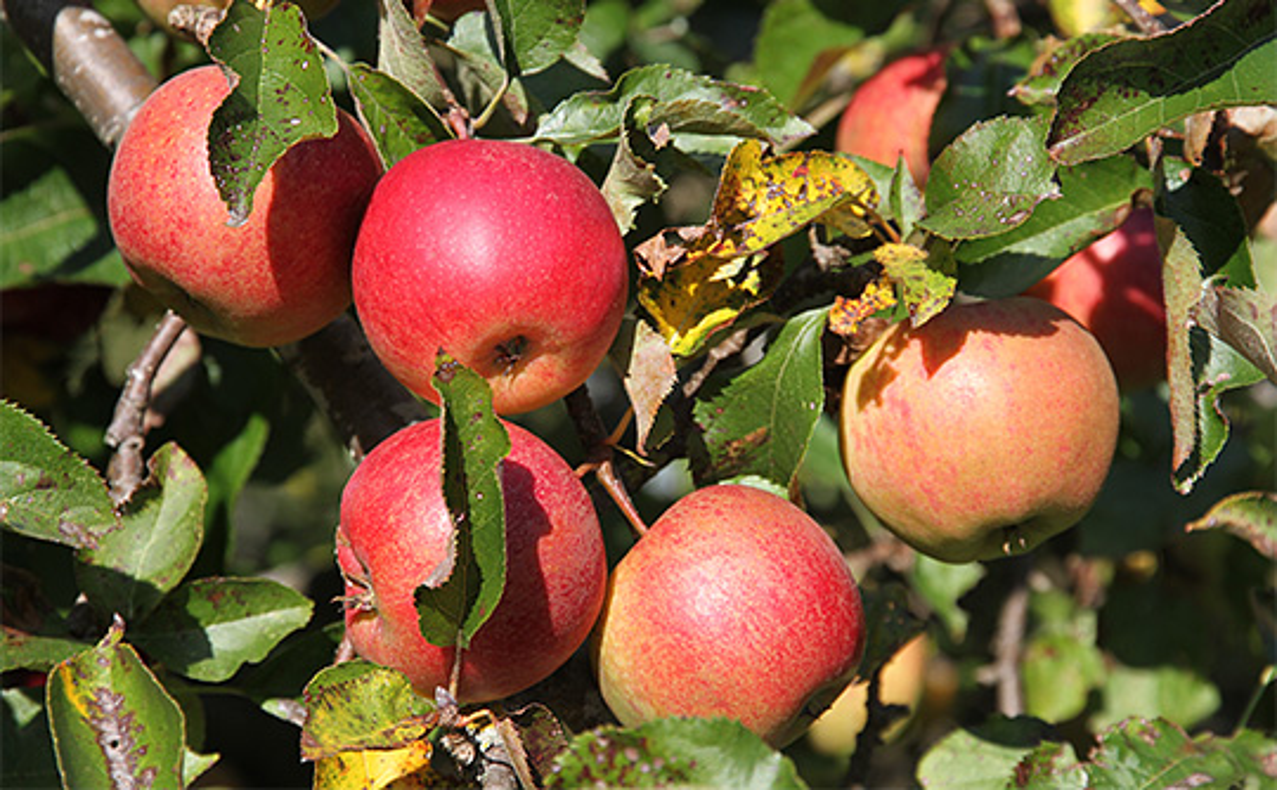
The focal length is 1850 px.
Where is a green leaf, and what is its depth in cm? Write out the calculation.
Location: (1195, 346)
Edges: (1185, 493), (1202, 171)
Span in pixels = √((1202 − 1185)² + (493 − 171)²) = 322 px
Real span ≈ 9.2 cm
Distance from the camera = focal length × real span ÷ span in pixels = 1850 × 9.2 ÷ 322 = 52.9 cm
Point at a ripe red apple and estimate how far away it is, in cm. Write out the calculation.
Location: (249, 256)
Edges: (119, 147), (348, 287)
Span in pixels = √((348 − 119)² + (287 − 147)²) = 268 px
Real span ≈ 7.4 cm
Distance from the camera = focal length × real span ÷ span in pixels = 1850 × 7.4 ÷ 268 = 51.1 cm
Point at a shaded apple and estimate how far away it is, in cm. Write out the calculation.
Location: (422, 542)
Edges: (341, 521), (599, 609)
Span in pixels = √((599 − 341)² + (609 − 521)²) = 273 px
Real span ≈ 7.0 cm
Distance from the camera = focal length × real span ÷ span in pixels = 1850 × 7.0 ÷ 273 = 47.4 cm
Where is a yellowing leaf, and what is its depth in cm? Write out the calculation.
Location: (786, 197)
Edges: (715, 209), (871, 183)
Span in pixels = √((871 − 715)² + (209 − 183)²) = 158 px
Real span ≈ 4.5 cm
Distance from the camera = focal length × real span ÷ span in pixels = 1850 × 4.5 ÷ 158 = 52.7 cm
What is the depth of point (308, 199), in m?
0.502
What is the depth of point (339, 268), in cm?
52.0
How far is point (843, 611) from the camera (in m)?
0.505
